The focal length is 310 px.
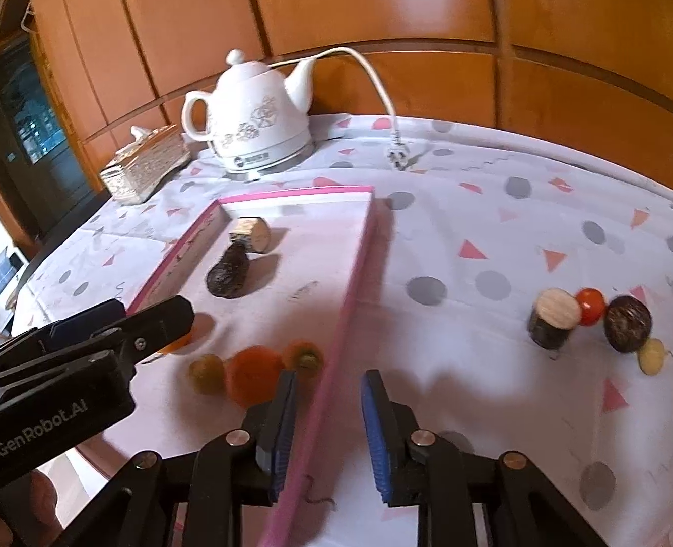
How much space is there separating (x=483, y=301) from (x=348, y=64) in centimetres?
41.0

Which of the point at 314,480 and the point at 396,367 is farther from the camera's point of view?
the point at 396,367

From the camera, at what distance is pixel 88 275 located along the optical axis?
0.359m

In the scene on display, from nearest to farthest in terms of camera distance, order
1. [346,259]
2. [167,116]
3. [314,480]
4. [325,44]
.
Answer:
1. [314,480]
2. [346,259]
3. [325,44]
4. [167,116]

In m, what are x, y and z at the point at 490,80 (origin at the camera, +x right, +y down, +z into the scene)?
(0.215, -0.272, 0.332)

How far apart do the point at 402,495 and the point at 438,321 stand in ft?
0.495

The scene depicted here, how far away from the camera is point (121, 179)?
1.533 ft

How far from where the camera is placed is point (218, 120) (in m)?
0.377

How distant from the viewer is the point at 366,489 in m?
0.132

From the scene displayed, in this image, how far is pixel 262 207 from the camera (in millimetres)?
330

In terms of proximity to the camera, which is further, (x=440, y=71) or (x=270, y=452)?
(x=440, y=71)

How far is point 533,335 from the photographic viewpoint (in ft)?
0.587

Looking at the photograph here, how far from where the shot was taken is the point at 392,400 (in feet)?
0.550

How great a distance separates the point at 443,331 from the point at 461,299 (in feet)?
0.107

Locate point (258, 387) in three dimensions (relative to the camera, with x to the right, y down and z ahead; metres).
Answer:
(-0.042, 0.061, 0.154)

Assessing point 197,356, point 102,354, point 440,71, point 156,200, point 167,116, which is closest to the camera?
point 102,354

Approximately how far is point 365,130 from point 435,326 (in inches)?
14.08

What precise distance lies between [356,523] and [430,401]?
8.1 centimetres

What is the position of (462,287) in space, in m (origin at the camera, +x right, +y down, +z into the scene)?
(0.095, 0.009, 0.220)

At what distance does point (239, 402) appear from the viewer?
6.19 inches

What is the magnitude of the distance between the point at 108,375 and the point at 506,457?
11.2cm

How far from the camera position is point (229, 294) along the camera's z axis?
0.818 feet

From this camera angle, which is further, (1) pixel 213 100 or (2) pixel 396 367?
(1) pixel 213 100
